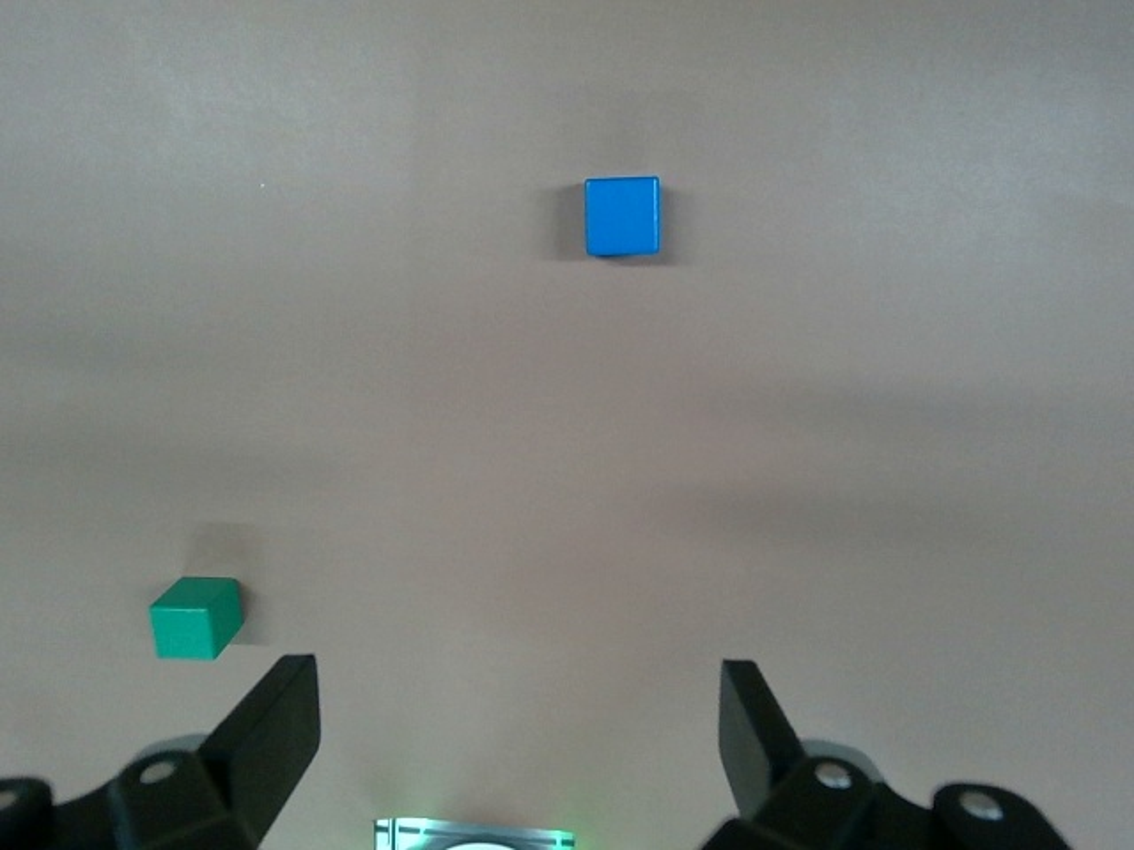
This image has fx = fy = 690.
Cutting the photo along a vertical line between the blue block at column 624, row 204 and the green cube at column 195, row 618, which half, left or right, would the green cube at column 195, row 618 end up in?
Left.
For a viewer looking at a mirror reflection of this photo, which item sits on the left-hand side, the blue block at column 624, row 204 or the green cube at column 195, row 618?
The blue block.
Working up from the photo's lower edge, would the blue block at column 624, row 204 be met sooner than the green cube at column 195, row 618?
No.
